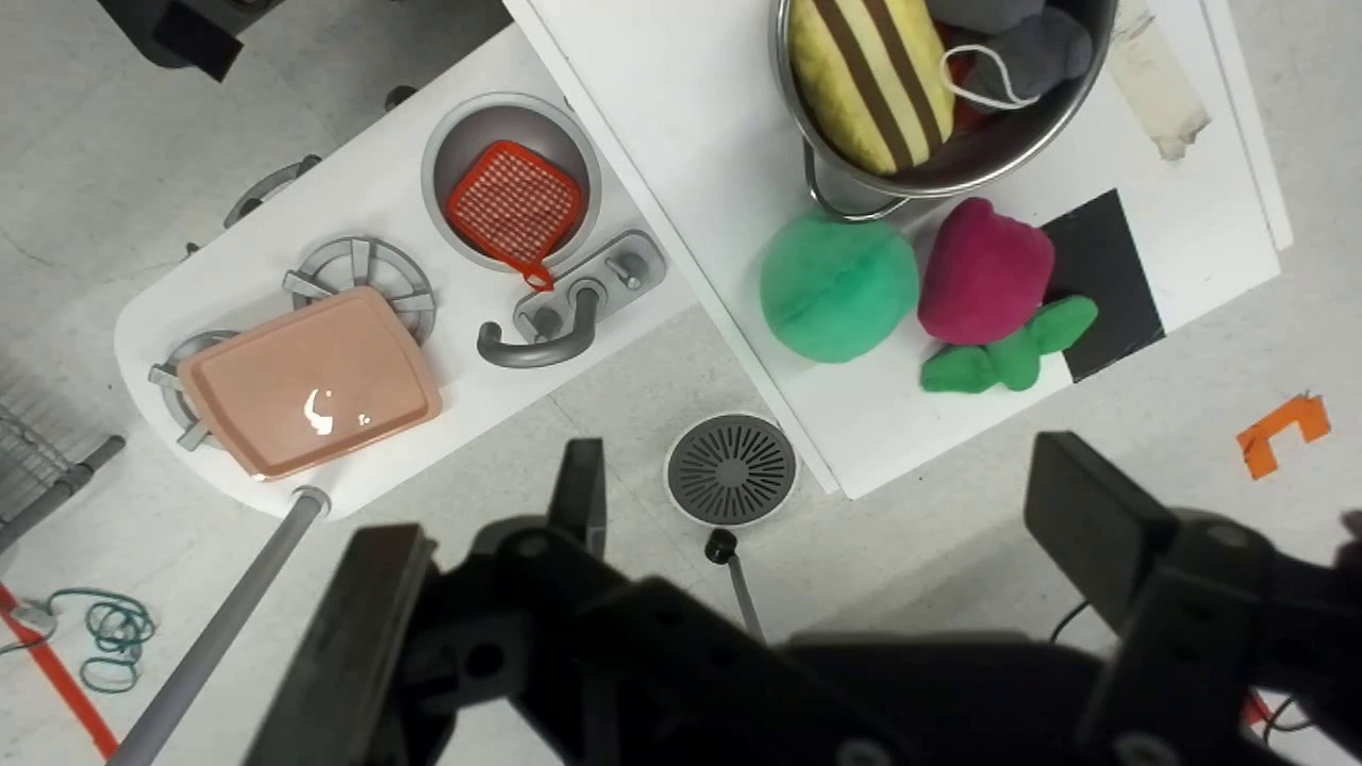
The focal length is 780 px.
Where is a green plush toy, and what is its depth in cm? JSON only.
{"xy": [966, 368], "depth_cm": 39.1}
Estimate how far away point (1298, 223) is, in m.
1.225
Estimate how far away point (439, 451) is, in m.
0.823
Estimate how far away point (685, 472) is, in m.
1.347
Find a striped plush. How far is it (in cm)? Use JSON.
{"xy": [867, 51], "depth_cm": 28.7}
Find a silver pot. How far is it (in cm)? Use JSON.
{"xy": [976, 157], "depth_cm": 32.0}
